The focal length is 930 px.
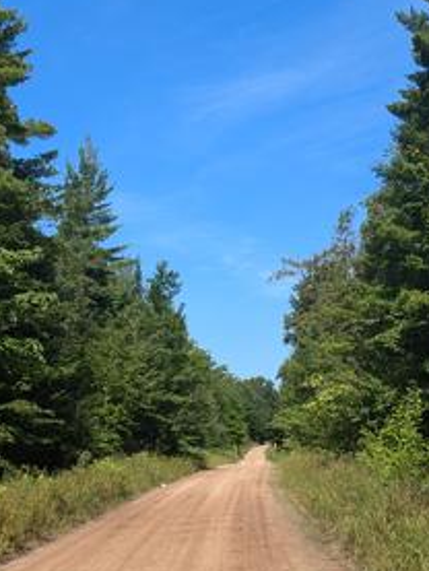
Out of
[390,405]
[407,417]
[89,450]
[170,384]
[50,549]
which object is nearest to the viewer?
[50,549]

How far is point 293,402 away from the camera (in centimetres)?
5800

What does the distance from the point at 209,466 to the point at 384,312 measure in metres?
37.2

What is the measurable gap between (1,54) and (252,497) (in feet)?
47.9

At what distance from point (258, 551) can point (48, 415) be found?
1426cm

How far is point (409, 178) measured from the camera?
23244mm

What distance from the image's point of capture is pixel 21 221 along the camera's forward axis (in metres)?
25.0

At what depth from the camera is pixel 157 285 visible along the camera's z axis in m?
60.2

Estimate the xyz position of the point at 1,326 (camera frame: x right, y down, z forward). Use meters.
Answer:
(-5.22, 1.01, 22.78)

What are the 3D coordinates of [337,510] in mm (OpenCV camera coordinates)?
(2163, 3955, 16396)

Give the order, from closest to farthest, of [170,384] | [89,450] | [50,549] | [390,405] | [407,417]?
[50,549] → [407,417] → [390,405] → [89,450] → [170,384]

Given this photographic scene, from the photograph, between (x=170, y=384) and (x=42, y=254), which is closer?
(x=42, y=254)

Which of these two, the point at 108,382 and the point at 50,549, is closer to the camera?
the point at 50,549

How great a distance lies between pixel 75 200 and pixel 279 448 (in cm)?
3291

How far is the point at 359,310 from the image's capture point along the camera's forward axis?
27075 mm

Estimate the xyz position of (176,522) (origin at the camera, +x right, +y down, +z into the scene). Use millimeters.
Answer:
(-811, 5056, 19913)

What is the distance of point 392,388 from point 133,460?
15532 mm

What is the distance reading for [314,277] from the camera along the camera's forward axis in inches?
2129

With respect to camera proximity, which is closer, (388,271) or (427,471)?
(427,471)

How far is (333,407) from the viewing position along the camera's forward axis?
28097 mm

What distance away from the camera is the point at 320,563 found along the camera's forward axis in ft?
42.2

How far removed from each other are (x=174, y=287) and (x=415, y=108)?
124 feet

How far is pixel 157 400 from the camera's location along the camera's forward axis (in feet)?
160
